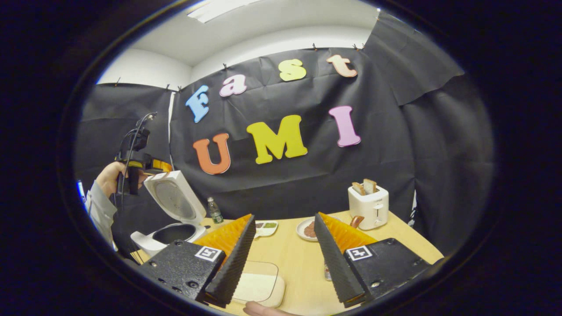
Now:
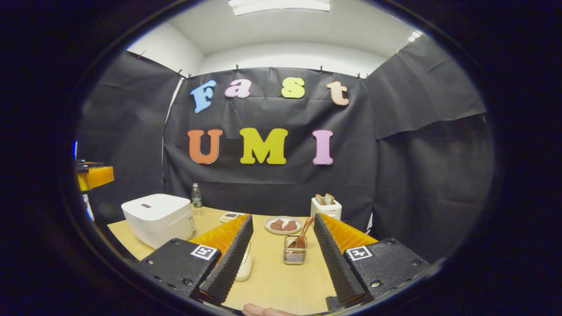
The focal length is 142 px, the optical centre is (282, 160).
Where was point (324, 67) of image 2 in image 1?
[317, 44]
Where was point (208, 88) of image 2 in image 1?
[201, 95]
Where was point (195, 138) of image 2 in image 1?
[202, 149]
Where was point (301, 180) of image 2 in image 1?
[331, 168]
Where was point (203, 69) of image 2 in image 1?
[192, 79]
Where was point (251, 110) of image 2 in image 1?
[253, 103]
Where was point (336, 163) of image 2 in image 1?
[365, 141]
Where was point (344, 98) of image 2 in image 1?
[350, 69]
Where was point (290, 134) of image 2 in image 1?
[303, 118]
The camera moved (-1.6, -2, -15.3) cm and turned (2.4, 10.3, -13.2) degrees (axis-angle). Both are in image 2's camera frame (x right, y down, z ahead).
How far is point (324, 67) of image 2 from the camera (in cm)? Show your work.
Same point in image 1: (317, 44)
Lens distortion: too large to triangulate
Estimated depth ≈ 123.7 cm
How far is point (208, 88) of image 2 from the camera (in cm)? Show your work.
Same point in image 1: (201, 95)
Lens distortion: too large to triangulate
Estimated depth ≈ 95.3 cm
